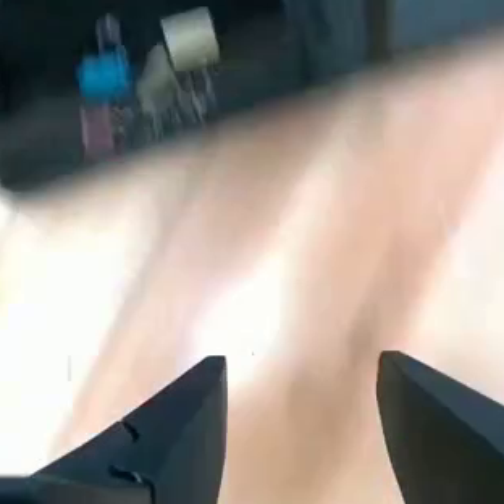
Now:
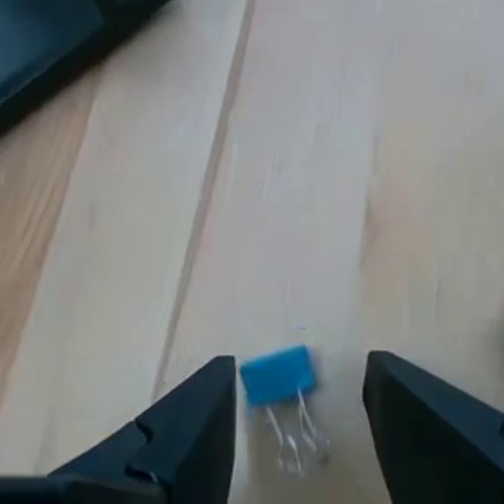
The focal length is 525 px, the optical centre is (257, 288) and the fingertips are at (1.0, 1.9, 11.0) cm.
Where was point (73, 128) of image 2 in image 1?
[503, 98]
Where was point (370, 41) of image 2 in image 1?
out of view
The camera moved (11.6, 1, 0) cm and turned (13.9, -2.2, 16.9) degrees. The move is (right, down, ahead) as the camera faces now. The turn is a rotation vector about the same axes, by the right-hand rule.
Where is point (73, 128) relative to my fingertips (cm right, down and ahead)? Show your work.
Same point in image 1: (503, 98)
Lens distortion: small
With the camera's turn undone = (503, 98) rotated by (-13.9, 2.2, -16.9) degrees = (465, 168)
Shift in x = 465 − 73 = 392 px
Pixels from centre = 465 − 257 = 208 px
Depth = (focal length × move right − pixels from centre × move ahead) ÷ shift = (525 × 11.6 − 208 × 0) ÷ 392 = (6090 − 0) ÷ 392 = 6090 ÷ 392 = 15.5 cm
Right of the camera = (x − centre x) × depth ÷ focal length = (73 − 257) × 15.5 ÷ 525 = -5.4 cm
Down from the camera = (y − centre y) × depth ÷ focal length = (128 − 288) × 15.5 ÷ 525 = -4.7 cm
From the fingertips = (right, down, depth) − fingertips = (-5.4, -4.7, 15.5) − (1.0, 1.9, 11.0) = (-6.4, -6.6, 4.5) cm
If I closed now, would that point be between the fingertips? no
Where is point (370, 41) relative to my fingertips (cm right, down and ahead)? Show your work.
Same point in image 1: out of view, so can't triangulate
Estimated depth ≈ 13.0 cm
Right of the camera = (x − centre x) × depth ÷ focal length = (370 − 257) × 13.0 ÷ 525 = 2.8 cm
Down from the camera = (y − centre y) × depth ÷ focal length = (41 − 288) × 13.0 ÷ 525 = -6.1 cm
From the fingertips = (right, down, depth) − fingertips = (2.8, -6.1, 13.0) − (1.0, 1.9, 11.0) = (1.8, -8.0, 2.0) cm
If I closed now, would that point be between the fingertips? no
